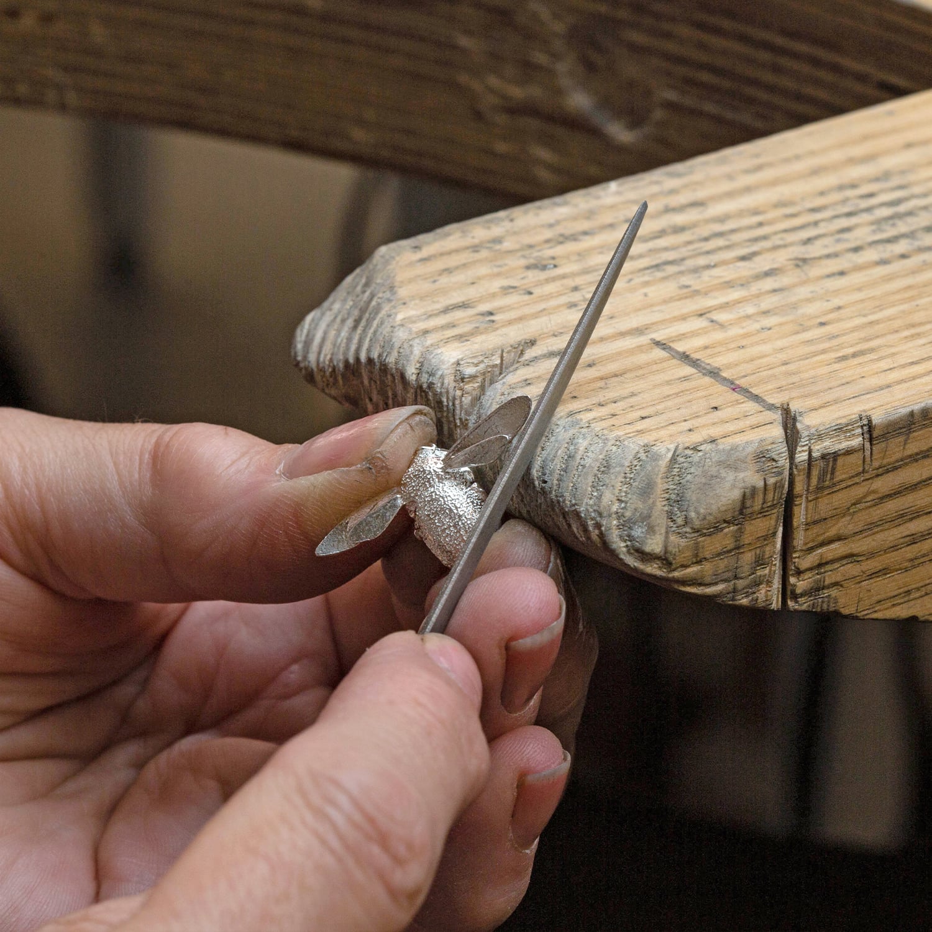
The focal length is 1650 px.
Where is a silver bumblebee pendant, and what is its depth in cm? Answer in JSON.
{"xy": [437, 488], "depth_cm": 20.1}
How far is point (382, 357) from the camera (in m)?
0.21
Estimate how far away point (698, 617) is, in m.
0.25
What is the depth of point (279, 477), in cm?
21.5
